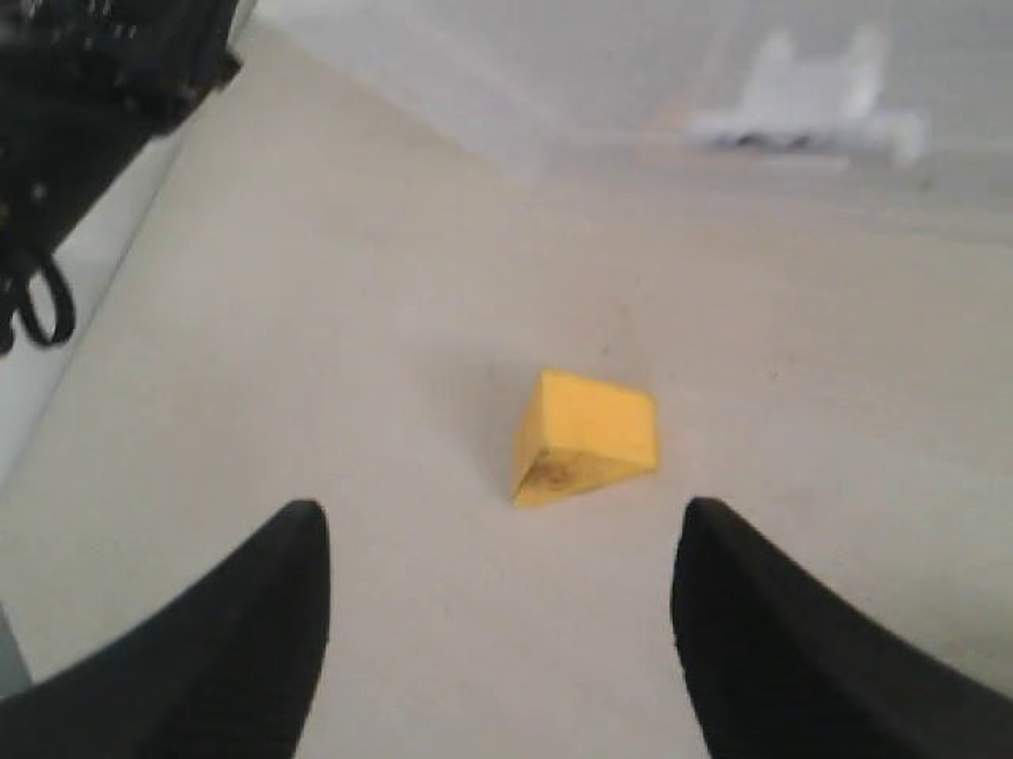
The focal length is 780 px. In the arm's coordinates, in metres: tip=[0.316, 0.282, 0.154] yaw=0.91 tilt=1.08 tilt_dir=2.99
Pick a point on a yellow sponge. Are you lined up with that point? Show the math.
Yellow sponge: pixel (586, 435)
Where the gripper would land if lowered vertically: (863, 668)
Gap right in the picture ≈ -0.065 m
Gap up in the picture ≈ 0.076 m
Picture right, in the arm's axes = (cos(yaw), sin(yaw)) = (cos(0.91), sin(0.91)) = (0.614, 0.790)
Picture up, in the arm's axes = (-sin(yaw), cos(yaw)) = (-0.790, 0.614)
Move = gap right × picture right + gap up × picture up = -0.065 × (0.614, 0.790) + 0.076 × (-0.790, 0.614) = (-0.100, -0.005) m
Goal = tip + move = (0.316, 0.282) + (-0.100, -0.005) = (0.216, 0.277) m
Length of the move = √((-0.100)² + (-0.005)²) = 0.100 m
Lined up (within 0.02 m)? 0.100 ≥ 0.02, so no
